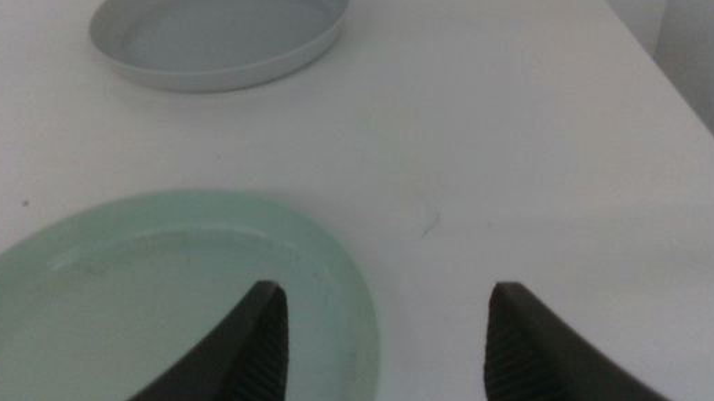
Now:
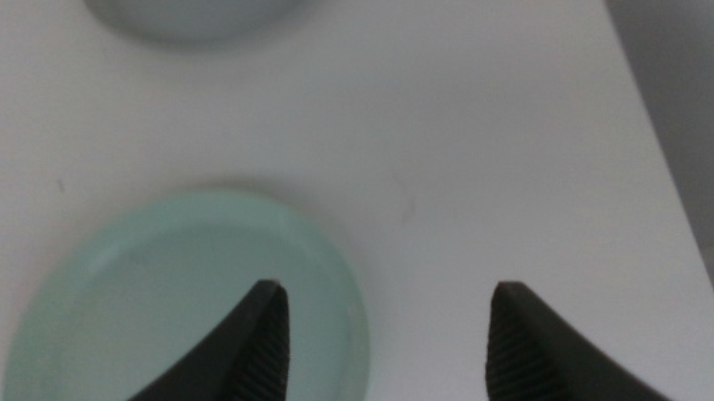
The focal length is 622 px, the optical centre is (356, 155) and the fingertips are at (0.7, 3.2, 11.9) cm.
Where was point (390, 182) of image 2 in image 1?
[408, 197]
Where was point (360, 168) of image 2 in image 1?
[373, 184]
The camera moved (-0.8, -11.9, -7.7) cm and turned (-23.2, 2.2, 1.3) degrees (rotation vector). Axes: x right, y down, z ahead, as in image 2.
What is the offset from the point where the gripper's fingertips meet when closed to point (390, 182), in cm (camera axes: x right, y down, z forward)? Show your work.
In image 1: (408, 197)
Lens distortion: small
Corrected for the turn = (408, 197) rotated by (23.2, -2.2, -1.3) degrees = (384, -64)
Shift in y = -64 − 182 = -246 px
Pixels from centre = -64 − 155 = -219 px
Depth = (focal length × move down − pixels from centre × move ahead) ÷ shift = (622 × (-11.9) − (-219) × (-7.7)) ÷ (-246) = (-7401.8 − 1686.3) ÷ (-246) = -9088.1 ÷ (-246) = 36.9 cm
Right of the camera = (x − centre x) × depth ÷ focal length = (390 − 356) × 36.9 ÷ 622 = 2.0 cm
Down from the camera = (y − centre y) × depth ÷ focal length = (182 − 155) × 36.9 ÷ 622 = 1.6 cm
Offset = (right, down, depth) − fingertips = (2.0, 1.6, 36.9) − (0.7, 3.2, 11.9) = (1.3, -1.6, 25.0) cm
Is that point where the fingertips would close? no
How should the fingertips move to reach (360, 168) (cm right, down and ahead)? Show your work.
In image 1: (373, 184)
Lens distortion: small
Corrected for the turn = (373, 184) rotated by (23.2, -2.2, -1.3) degrees = (347, -78)
Shift in y = -78 − 168 = -246 px
Pixels from centre = -78 − 155 = -233 px
Depth = (focal length × move down − pixels from centre × move ahead) ÷ shift = (622 × (-11.9) − (-233) × (-7.7)) ÷ (-246) = (-7401.8 − 1794.1) ÷ (-246) = -9195.9 ÷ (-246) = 37.4 cm
Right of the camera = (x − centre x) × depth ÷ focal length = (360 − 356) × 37.4 ÷ 622 = 0.2 cm
Down from the camera = (y − centre y) × depth ÷ focal length = (168 − 155) × 37.4 ÷ 622 = 0.8 cm
Offset = (right, down, depth) − fingertips = (0.2, 0.8, 37.4) − (0.7, 3.2, 11.9) = (-0.5, -2.4, 25.5) cm
Is that point where the fingertips would close? no
